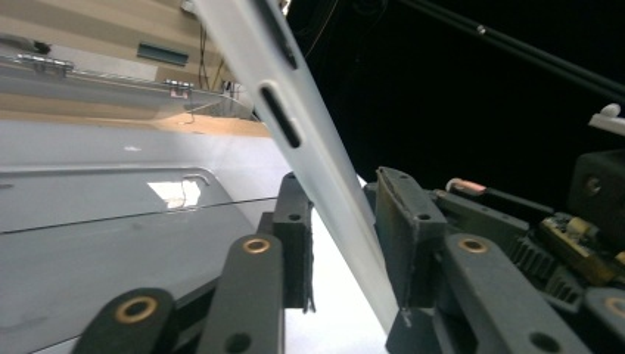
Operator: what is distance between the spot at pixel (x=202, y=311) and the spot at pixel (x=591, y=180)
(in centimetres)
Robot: About 17.6 centimetres.
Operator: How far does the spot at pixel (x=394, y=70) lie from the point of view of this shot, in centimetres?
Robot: The depth is 137.0 centimetres.
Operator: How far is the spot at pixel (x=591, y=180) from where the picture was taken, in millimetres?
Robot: Looks like 148 millimetres.
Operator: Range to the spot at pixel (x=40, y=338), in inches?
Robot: 6.6 inches or so.
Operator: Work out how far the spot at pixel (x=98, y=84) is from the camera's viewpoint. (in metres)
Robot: That's 0.265 metres.
